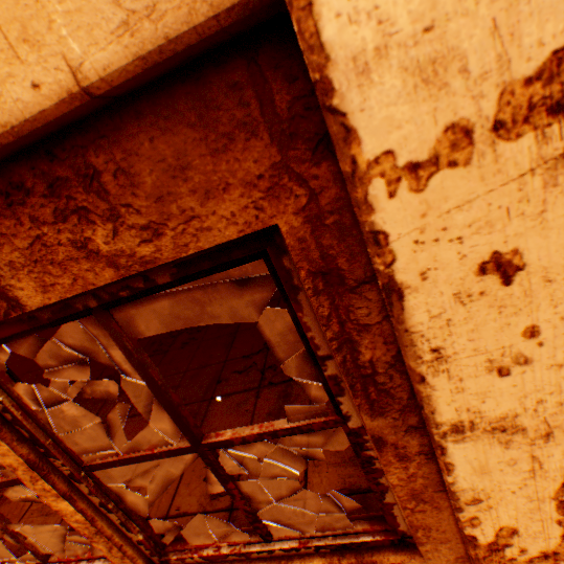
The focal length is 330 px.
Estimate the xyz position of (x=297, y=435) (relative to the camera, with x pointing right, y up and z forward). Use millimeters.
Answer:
(130, -1227, 2766)

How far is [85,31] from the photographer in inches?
21.1

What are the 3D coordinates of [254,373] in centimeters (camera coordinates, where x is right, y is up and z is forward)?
(-29, -96, 366)

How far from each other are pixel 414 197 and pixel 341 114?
176 mm

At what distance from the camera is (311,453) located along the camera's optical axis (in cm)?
259

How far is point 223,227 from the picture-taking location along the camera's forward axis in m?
0.82

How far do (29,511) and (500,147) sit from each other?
4.49 meters

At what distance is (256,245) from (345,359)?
1.36 ft

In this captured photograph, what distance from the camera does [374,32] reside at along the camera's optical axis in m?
0.43

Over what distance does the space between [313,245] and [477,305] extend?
371 millimetres

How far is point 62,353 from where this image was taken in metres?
6.45

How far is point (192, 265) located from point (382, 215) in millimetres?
579

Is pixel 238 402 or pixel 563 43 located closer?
pixel 563 43

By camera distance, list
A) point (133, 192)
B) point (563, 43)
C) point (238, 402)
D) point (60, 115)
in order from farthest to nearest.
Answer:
point (238, 402), point (133, 192), point (60, 115), point (563, 43)

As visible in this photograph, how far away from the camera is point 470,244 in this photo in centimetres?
56

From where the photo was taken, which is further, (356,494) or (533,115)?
(356,494)

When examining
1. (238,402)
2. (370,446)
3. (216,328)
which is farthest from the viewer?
(216,328)

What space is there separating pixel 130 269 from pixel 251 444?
2414 mm

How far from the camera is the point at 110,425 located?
3909mm

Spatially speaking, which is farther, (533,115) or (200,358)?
(200,358)

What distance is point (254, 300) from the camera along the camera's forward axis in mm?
5125

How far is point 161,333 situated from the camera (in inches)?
215

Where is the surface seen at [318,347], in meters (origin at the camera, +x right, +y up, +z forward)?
(0.11, -0.20, 1.04)
